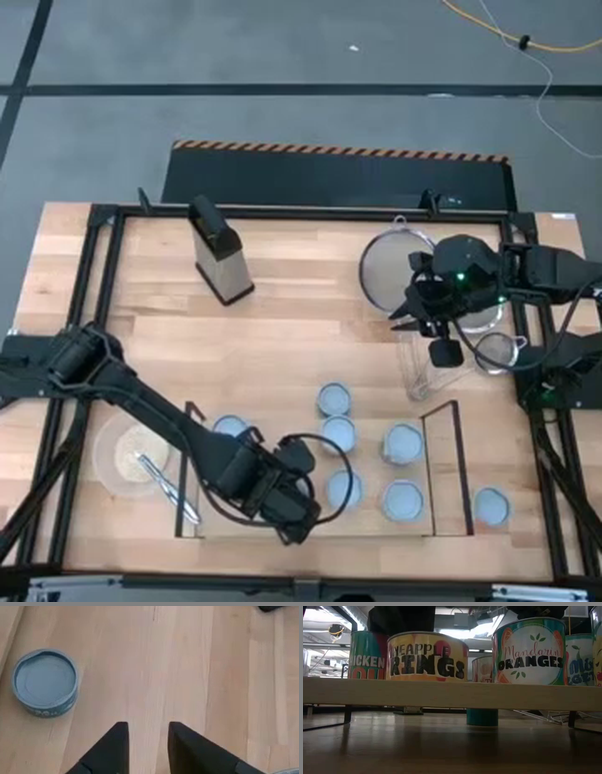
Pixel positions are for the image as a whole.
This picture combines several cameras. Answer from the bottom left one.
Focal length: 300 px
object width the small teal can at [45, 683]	6.5 centimeters
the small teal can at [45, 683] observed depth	30.0 centimeters
